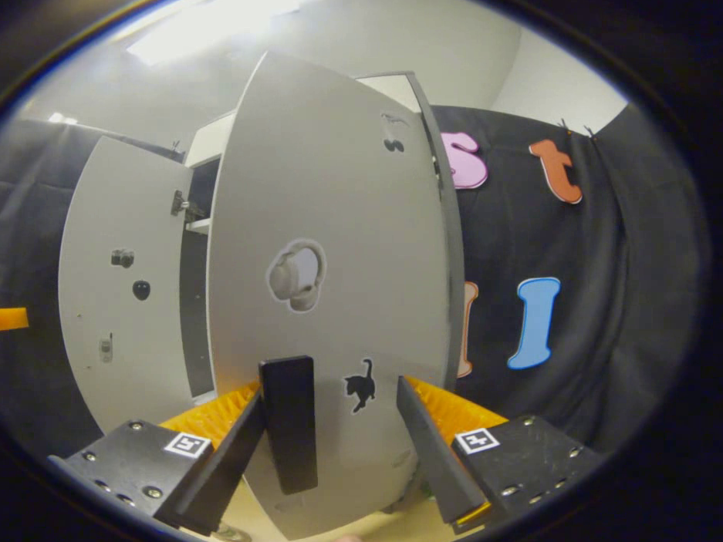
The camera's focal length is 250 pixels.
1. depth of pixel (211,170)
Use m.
About 0.433m
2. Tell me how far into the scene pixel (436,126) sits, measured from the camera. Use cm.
About 30.1cm
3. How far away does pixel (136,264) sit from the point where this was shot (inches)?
About 11.2in
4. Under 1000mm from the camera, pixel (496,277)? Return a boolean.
True
